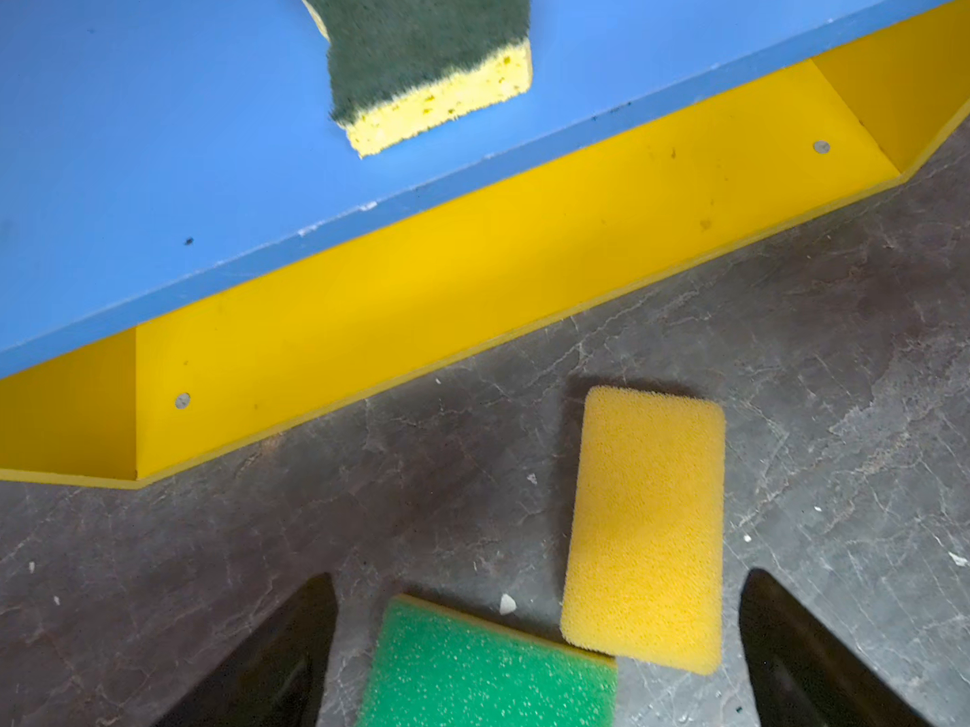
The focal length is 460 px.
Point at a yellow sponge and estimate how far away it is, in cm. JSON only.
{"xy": [643, 586], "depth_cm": 20.7}
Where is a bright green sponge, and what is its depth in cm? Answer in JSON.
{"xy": [471, 683], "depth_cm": 20.8}
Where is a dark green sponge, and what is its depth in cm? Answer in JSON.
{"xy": [416, 0], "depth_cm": 14.8}
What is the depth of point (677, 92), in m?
0.155
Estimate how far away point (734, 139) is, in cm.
29.6
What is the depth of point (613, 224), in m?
0.288
